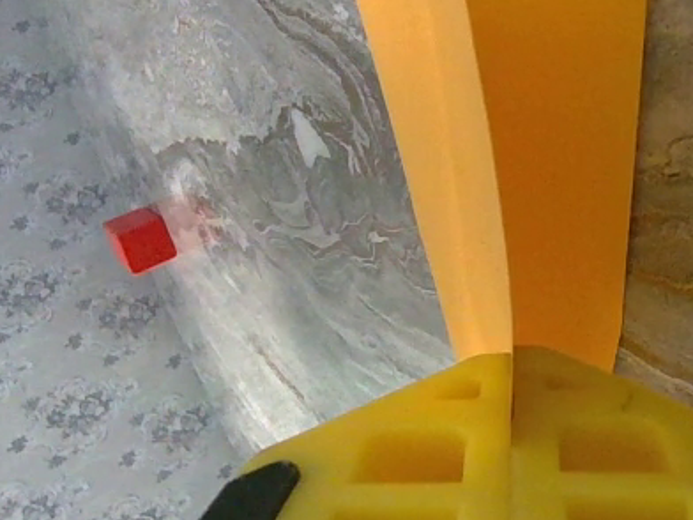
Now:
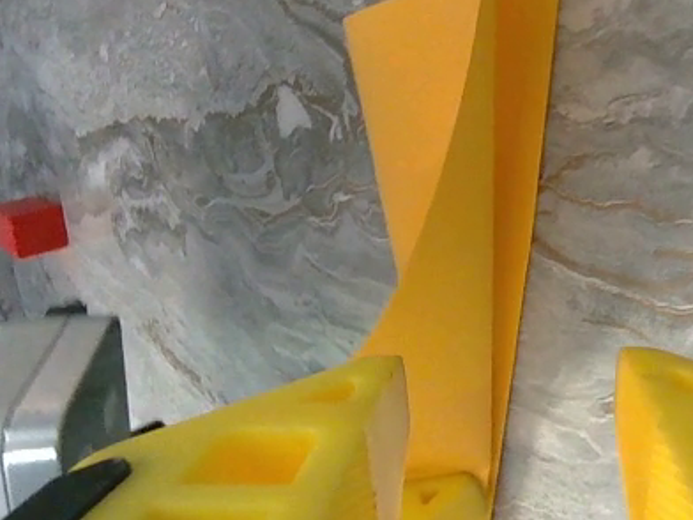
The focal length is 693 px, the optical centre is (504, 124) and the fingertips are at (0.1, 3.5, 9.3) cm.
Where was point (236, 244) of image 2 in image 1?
[297, 274]
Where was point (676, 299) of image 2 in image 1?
out of view
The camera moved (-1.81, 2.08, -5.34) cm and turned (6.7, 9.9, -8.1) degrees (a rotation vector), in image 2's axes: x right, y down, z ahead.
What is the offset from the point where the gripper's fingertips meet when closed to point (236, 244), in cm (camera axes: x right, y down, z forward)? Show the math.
In image 1: (297, 274)
Lens distortion: small
With the camera's turn undone = (297, 274) rotated by (-6.7, -9.9, 8.1) degrees = (121, 333)
Shift in x = 121 − 236 = -115 px
Pixels from centre = 121 − 504 = -383 px
Depth = (focal length × move right − pixels from centre × move ahead) / shift = (693 × (-1.81) − (-383) × (-5.34)) / (-115) = (-1254.33 − 2045.22) / (-115) = -3299.55 / (-115) = 28.7 cm
Right of the camera = (x − centre x) × depth / focal length = (236 − 504) × 28.7 / 693 = -11.1 cm
Down from the camera = (y − centre y) × depth / focal length = (244 − 124) × 28.7 / 693 = 5.0 cm
Offset = (right, down, depth) − fingertips = (-11.1, 5.0, 28.7) − (0.1, 3.5, 9.3) = (-11.2, 1.5, 19.4) cm
Is that point where the fingertips would close? no
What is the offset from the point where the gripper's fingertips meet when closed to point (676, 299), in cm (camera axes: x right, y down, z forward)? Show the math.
In image 1: out of view, so can't triangulate
Depth by eye ≈ 14.8 cm
Right of the camera = (x − centre x) × depth / focal length = (676 − 504) × 14.8 / 693 = 3.7 cm
Down from the camera = (y − centre y) × depth / focal length = (299 − 124) × 14.8 / 693 = 3.7 cm
Offset = (right, down, depth) − fingertips = (3.7, 3.7, 14.8) − (0.1, 3.5, 9.3) = (3.6, 0.2, 5.5) cm
Is that point where the fingertips would close? no
